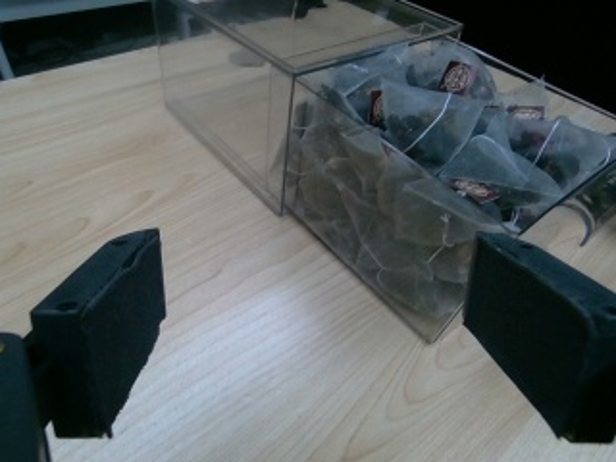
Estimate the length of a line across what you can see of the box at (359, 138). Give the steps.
Actual size ≈ 17.8 cm
Edges: (294, 215), (458, 24)
Apparent size = √((458 − 294)² + (215 − 24)²) = 252 px
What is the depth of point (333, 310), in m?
0.253
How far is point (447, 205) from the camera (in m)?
0.190
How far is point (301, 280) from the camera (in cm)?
26.8
